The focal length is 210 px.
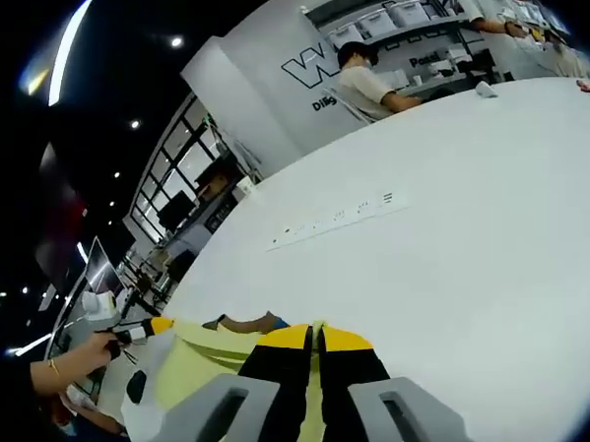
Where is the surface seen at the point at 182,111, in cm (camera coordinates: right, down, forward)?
(-206.3, -199.1, 300.6)

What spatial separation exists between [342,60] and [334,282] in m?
1.301

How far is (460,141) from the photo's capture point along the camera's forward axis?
0.285 m

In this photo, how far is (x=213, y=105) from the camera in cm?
220.0

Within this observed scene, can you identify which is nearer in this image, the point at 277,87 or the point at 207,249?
the point at 207,249

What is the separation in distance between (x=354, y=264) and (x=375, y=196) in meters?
0.140

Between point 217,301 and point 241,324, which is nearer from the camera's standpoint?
point 241,324

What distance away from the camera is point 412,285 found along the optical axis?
0.165 meters

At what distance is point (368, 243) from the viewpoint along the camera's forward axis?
24.9 centimetres

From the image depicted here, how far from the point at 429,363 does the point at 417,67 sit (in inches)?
102.94

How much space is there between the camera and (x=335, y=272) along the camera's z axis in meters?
0.247

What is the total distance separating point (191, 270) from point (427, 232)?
701 mm

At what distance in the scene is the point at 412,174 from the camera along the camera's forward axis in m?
0.305

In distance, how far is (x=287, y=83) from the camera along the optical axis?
82.59 inches

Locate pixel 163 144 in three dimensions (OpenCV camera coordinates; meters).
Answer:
(-2.765, -1.613, 3.494)

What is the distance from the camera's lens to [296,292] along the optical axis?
260 mm

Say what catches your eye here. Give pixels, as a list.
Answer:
- garment (204,364)

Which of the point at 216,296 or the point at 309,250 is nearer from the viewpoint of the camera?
the point at 309,250
